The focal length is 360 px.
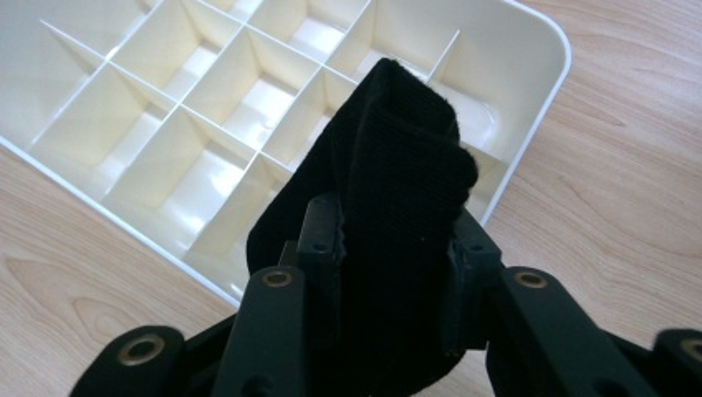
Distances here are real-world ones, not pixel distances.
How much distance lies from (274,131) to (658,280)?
24.9 cm

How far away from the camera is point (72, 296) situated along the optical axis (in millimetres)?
228

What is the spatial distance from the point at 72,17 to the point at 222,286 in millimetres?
216

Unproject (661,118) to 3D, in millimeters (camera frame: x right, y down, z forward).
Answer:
(215, -55, 247)

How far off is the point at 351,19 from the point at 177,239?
0.635 feet

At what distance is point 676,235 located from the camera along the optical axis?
226mm

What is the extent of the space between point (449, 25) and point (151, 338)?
220mm

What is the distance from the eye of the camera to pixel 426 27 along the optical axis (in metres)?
0.22

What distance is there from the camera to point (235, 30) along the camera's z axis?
0.23 m

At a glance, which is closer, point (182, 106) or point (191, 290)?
point (182, 106)

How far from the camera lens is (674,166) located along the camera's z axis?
238mm

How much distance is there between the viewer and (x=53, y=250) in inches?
9.29

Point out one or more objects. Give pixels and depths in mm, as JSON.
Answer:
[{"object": "cloth", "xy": [398, 148], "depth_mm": 73}]

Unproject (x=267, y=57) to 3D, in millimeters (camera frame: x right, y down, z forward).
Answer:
(-55, -94, 239)

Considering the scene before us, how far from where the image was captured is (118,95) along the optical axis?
0.770 ft

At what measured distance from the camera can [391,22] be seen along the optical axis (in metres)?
0.24

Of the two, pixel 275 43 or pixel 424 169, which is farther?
pixel 275 43
